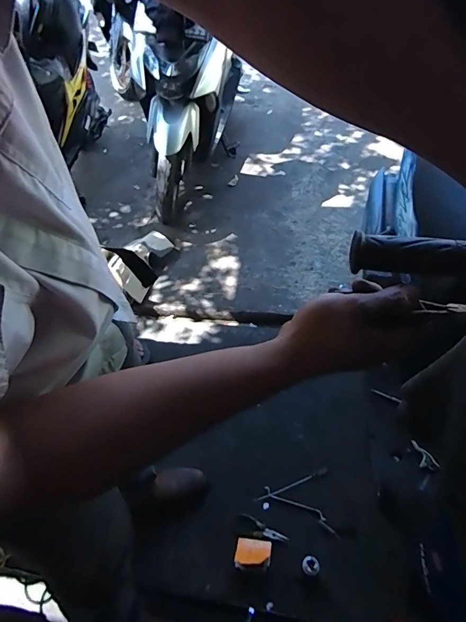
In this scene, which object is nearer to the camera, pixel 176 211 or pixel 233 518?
pixel 233 518

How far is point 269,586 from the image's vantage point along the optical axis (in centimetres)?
105.0

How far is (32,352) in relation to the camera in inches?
12.50

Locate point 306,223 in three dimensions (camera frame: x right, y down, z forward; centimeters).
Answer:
(39.3, -46.6, 208.6)

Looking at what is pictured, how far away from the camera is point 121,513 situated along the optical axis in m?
0.676

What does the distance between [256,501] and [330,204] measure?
63.14 inches

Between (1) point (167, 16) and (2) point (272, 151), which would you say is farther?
(2) point (272, 151)

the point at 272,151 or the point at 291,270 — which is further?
the point at 272,151

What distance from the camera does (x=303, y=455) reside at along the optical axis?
4.146 ft

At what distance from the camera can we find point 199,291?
1.837m

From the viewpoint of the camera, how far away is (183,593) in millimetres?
1030

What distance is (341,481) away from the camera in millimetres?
1179

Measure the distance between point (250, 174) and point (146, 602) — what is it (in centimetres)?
219.0

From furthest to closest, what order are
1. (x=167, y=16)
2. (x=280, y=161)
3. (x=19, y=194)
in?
(x=280, y=161)
(x=167, y=16)
(x=19, y=194)

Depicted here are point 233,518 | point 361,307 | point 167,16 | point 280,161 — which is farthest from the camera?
point 280,161

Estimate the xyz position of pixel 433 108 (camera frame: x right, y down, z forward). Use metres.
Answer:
(0.114, -0.115, 0.223)

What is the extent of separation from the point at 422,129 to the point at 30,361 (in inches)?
12.79

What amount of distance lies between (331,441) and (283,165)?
1.785 meters

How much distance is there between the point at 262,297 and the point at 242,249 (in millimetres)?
346

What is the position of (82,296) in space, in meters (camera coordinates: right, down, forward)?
(-0.121, -0.012, 0.317)

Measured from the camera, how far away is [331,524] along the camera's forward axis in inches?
44.20

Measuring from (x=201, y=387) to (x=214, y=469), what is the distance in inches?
42.04

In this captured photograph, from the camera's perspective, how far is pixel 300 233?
2.050 metres
